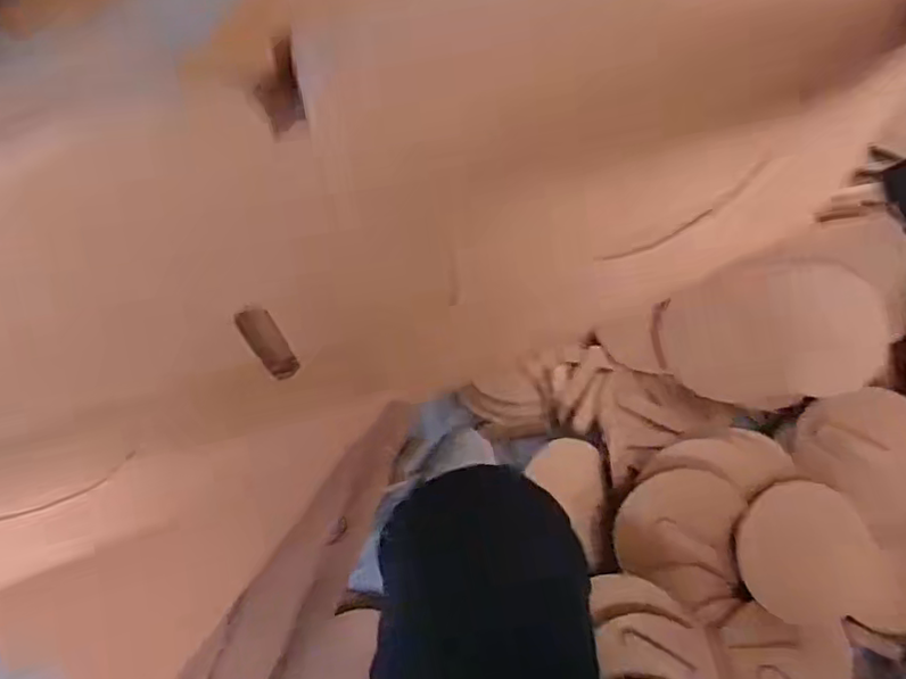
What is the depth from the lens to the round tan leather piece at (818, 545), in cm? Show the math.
Edge pixels: (734, 553), (880, 553)
Real span across the line of sight ≈ 18.1 cm
Span in pixels = 880 − 734 = 146 px
Focal length ≈ 700 px
Distance = focal length × real span ÷ span in pixels = 700 × 18.1 ÷ 146 = 86.8 cm
